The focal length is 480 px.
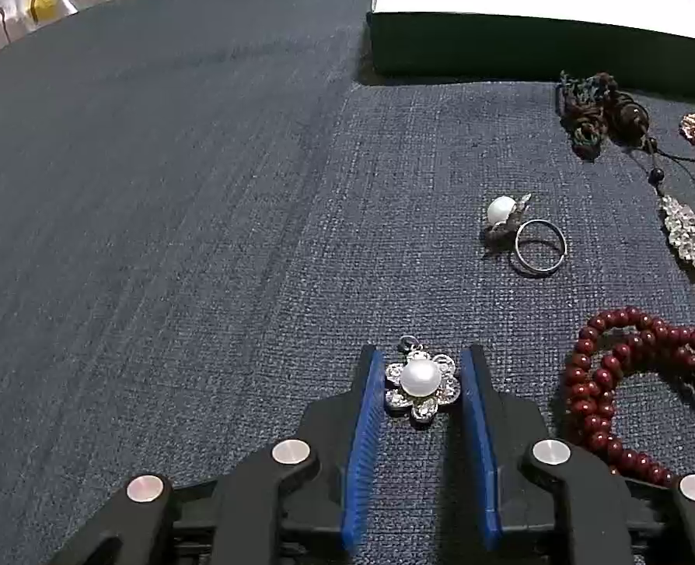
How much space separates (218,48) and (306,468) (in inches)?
10.48

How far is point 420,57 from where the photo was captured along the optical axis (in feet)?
0.691

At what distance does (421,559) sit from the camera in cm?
10.0

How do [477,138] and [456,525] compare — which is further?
[477,138]

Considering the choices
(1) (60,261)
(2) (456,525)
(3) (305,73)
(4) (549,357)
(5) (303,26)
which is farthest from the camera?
(5) (303,26)

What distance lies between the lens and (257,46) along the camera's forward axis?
26.0 centimetres

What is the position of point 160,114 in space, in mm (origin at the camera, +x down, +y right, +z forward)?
(-85, -101, 227)

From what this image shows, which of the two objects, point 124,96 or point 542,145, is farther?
point 124,96

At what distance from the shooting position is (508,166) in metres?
0.175

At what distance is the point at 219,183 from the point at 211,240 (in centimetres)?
3.1

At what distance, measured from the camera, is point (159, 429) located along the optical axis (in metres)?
0.127

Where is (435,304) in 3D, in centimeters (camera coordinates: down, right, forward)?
(0.7, 2.6, 14.2)

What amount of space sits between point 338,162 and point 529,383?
0.112 metres

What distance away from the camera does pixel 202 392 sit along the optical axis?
13.3 cm

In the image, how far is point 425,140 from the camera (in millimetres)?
189

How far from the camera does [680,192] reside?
157 mm

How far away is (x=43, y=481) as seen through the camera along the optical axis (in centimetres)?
11.8

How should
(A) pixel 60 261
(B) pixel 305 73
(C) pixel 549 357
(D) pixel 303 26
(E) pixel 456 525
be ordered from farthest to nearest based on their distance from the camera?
(D) pixel 303 26 → (B) pixel 305 73 → (A) pixel 60 261 → (C) pixel 549 357 → (E) pixel 456 525

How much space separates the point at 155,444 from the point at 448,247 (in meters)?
0.110

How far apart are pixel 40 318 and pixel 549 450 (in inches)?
6.83

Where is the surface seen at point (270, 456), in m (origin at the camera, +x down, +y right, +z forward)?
(0.030, -0.014, 0.078)

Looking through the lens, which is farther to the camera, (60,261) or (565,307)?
(60,261)

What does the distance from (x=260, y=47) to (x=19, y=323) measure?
0.200 meters
